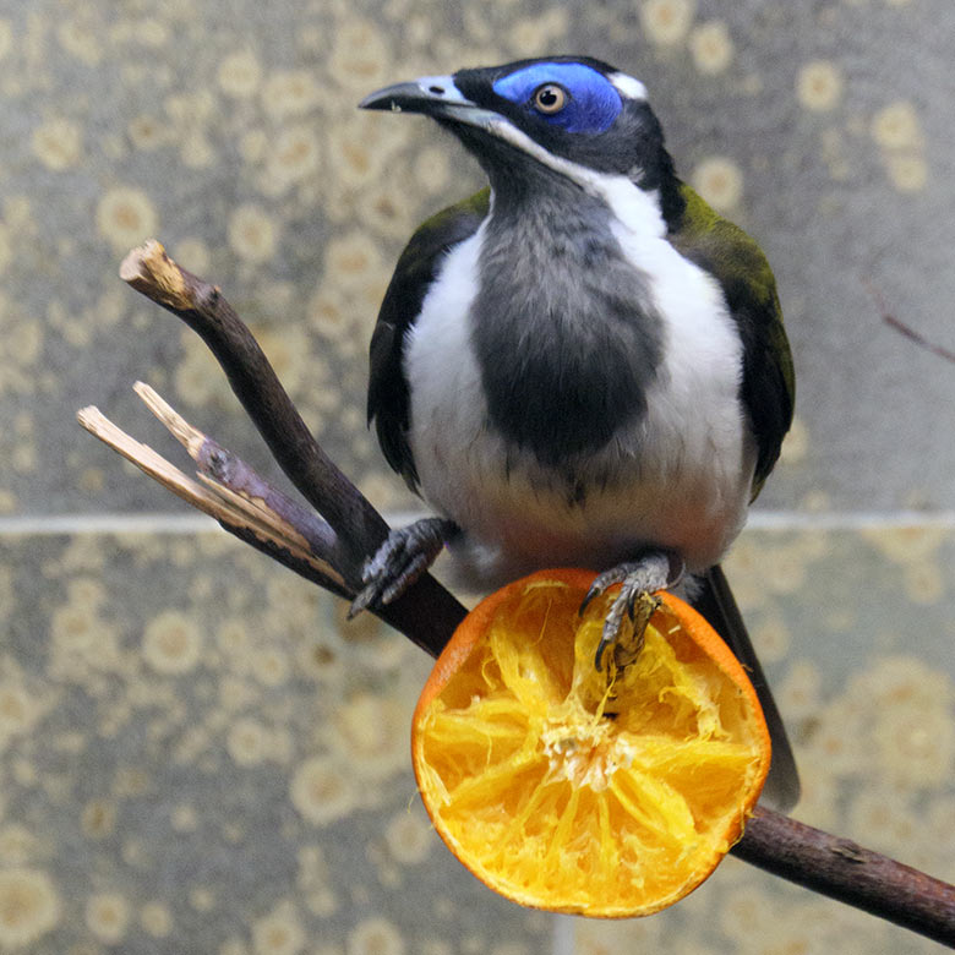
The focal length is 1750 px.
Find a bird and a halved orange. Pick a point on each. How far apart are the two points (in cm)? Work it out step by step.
Bird: at (578, 355), depth ~ 38.5 cm
Halved orange: at (588, 752), depth ~ 36.2 cm
Offset across the image ~ 8.3 cm
Depth offset = 38.5 - 36.2 = 2.3 cm
Distance = sqrt(offset across the image**2 + depth offset**2) = sqrt(8.3**2 + 2.3**2) = 8.6 cm
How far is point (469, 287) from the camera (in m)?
0.397
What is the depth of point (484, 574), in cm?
44.0
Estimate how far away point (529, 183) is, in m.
0.396
